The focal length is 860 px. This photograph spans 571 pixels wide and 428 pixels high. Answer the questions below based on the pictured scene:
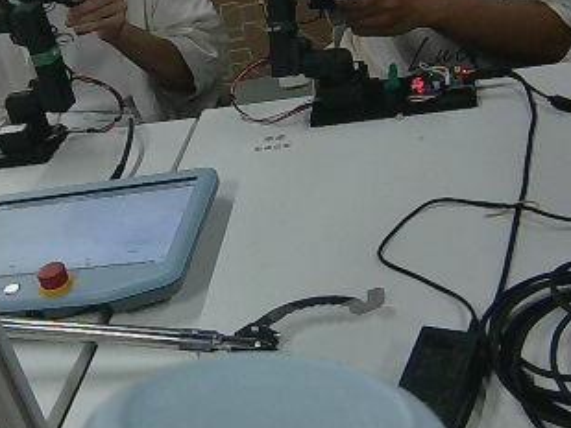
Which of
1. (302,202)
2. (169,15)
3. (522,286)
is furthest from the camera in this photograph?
(169,15)

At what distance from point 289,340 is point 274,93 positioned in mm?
543

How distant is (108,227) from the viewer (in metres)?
0.902

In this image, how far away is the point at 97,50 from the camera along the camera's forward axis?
4.723 feet

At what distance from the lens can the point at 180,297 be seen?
0.827 metres

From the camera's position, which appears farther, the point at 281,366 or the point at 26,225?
the point at 26,225

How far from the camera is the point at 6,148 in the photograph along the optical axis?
3.763 feet

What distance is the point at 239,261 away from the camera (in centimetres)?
86.4

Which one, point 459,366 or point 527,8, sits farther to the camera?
point 527,8

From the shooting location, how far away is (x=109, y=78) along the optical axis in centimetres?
146.2

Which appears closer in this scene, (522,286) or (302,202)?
(522,286)

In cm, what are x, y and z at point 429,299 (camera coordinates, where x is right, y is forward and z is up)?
(12.3, 76.3, -7.4)

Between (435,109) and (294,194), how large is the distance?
21.7 cm

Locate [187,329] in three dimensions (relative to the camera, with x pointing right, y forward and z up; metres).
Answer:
(-0.090, 0.790, -0.106)

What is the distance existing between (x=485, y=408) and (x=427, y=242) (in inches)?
8.55

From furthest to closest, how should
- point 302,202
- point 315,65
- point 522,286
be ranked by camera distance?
point 315,65 → point 302,202 → point 522,286

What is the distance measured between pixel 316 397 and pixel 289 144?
910mm

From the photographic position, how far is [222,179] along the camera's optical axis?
3.297 feet

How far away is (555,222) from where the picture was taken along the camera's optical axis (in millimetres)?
824

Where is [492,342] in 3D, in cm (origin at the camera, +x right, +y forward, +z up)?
(15.7, 68.3, -9.8)

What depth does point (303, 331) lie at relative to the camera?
759mm

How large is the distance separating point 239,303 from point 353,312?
11.0 centimetres

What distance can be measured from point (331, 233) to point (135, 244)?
198 mm
